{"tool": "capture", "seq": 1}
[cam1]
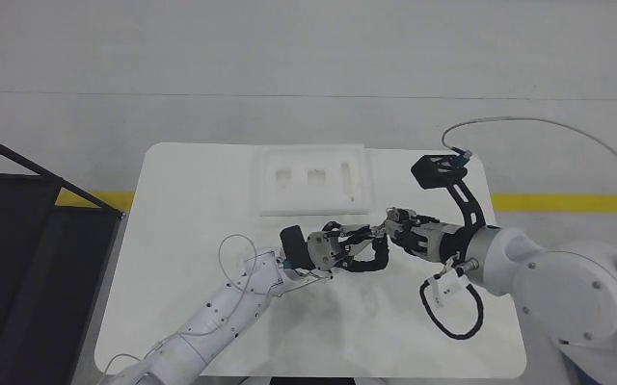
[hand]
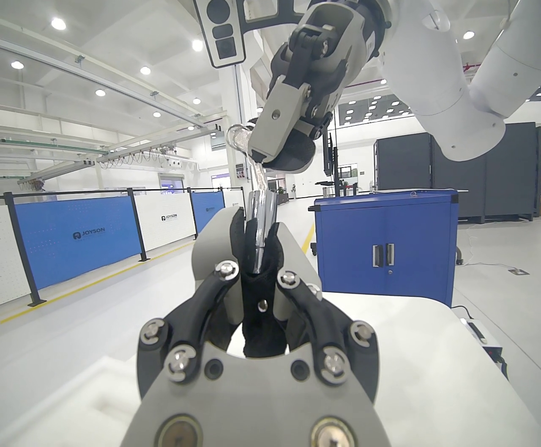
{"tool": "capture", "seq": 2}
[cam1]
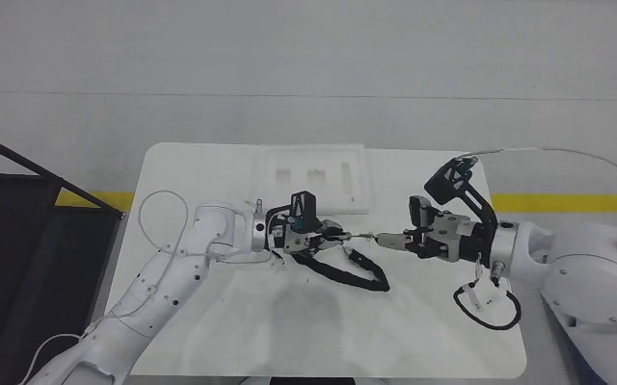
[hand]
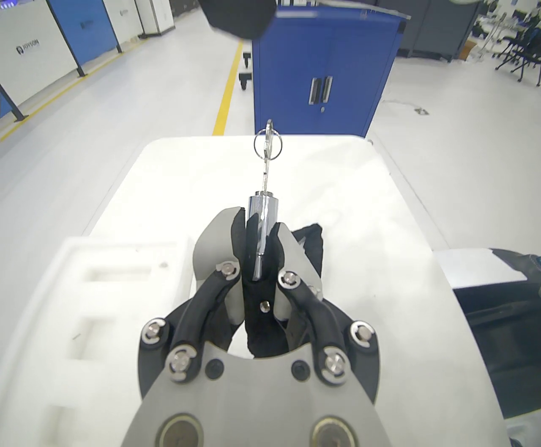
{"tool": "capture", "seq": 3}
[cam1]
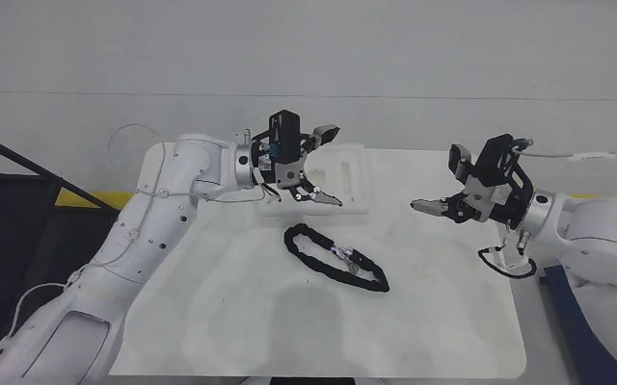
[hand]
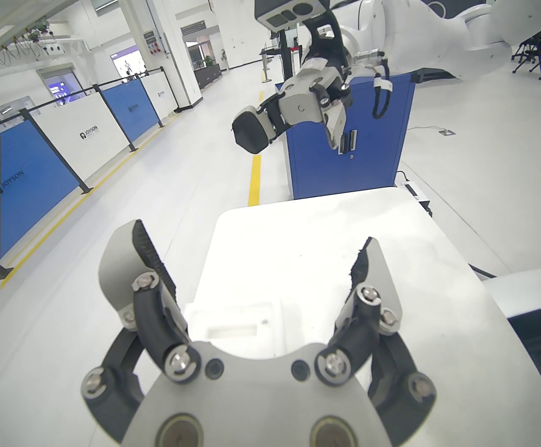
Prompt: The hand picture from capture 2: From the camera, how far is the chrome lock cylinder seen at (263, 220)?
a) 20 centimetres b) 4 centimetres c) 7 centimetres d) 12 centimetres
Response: d

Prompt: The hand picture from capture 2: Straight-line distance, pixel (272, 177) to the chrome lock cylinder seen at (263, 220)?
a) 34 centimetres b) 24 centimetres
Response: a

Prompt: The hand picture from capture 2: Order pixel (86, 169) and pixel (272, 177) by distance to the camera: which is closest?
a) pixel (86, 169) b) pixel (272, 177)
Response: b

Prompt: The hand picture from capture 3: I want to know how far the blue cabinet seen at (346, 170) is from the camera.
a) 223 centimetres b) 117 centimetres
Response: b

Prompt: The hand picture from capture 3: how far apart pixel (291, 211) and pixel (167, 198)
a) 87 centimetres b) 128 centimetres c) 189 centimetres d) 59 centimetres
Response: c

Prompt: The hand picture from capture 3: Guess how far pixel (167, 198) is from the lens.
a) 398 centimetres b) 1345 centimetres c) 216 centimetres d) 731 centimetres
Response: c

